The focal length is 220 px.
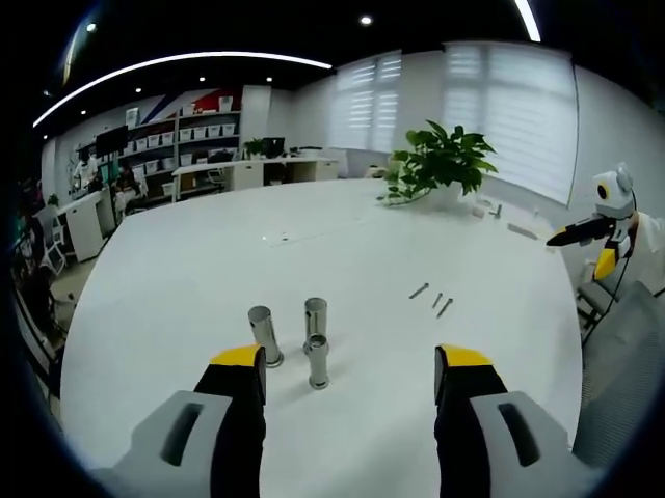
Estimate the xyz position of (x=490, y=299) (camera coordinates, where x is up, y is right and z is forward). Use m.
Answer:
(-0.077, 0.242, 0.302)

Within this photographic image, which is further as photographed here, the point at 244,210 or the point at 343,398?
the point at 244,210

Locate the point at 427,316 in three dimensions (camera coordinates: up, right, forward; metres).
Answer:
(-0.084, 0.108, 0.266)

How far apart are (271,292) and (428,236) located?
0.410m

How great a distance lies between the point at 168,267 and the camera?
0.989 ft

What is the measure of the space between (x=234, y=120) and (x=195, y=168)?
2428 mm

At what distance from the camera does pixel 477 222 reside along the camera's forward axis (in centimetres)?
72.1

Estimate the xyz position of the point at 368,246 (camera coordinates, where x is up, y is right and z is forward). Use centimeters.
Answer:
(1.4, 4.7, 44.5)

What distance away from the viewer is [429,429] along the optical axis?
132 millimetres

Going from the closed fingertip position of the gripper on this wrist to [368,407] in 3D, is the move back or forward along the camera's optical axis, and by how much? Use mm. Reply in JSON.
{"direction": "forward", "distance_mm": 39}

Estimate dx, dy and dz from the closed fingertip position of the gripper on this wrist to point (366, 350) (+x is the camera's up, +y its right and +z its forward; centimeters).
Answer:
(-4.4, 1.8, 9.9)

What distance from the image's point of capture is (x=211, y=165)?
2.308 metres

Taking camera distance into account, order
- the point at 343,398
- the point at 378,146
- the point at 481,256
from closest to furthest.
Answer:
1. the point at 343,398
2. the point at 481,256
3. the point at 378,146

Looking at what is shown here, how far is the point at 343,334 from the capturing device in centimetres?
23.3

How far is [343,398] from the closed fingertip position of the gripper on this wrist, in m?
0.084

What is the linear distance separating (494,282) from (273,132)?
540.2 centimetres

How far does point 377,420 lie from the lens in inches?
5.62

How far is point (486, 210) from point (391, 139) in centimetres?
225.9

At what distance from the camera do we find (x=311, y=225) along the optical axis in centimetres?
52.0

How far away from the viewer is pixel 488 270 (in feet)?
1.291

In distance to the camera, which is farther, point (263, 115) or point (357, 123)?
point (263, 115)

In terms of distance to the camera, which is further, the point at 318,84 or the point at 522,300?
the point at 318,84

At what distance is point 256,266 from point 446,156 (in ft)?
2.295

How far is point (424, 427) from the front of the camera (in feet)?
0.437

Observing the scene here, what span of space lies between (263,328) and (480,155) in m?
0.906

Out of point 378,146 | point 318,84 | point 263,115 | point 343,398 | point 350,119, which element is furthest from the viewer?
point 263,115

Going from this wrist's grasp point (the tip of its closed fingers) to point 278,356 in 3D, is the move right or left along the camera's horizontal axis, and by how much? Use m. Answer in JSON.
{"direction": "left", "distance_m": 0.068}
